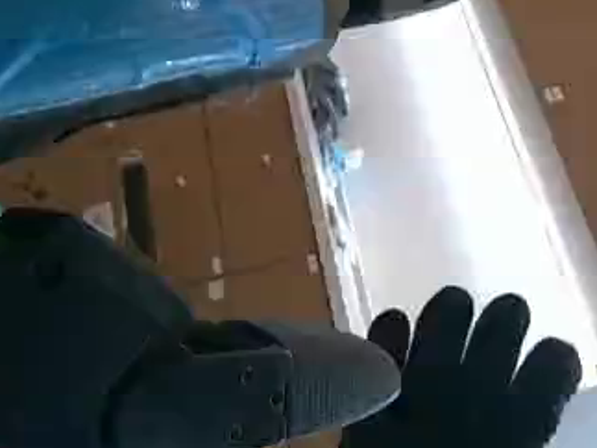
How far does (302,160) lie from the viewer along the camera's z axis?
79.57 inches

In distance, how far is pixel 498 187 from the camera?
205.8 cm

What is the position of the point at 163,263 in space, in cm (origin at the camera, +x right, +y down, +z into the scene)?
(-35.2, 10.5, 194.0)

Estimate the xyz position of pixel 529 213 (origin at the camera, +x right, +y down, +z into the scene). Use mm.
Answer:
(651, -29, 2003)

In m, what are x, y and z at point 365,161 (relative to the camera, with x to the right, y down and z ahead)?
(0.208, -0.191, 2.237)

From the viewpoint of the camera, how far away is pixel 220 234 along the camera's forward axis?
6.432 ft

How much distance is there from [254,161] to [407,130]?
0.52 m

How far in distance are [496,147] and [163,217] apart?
0.98m

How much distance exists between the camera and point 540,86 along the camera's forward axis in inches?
76.22

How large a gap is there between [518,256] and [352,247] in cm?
46.2

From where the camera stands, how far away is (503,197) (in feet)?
6.69

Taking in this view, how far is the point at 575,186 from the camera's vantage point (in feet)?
5.80

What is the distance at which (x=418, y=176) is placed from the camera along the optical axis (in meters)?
2.16

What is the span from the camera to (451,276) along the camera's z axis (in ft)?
6.53

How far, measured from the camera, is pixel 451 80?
2290 millimetres
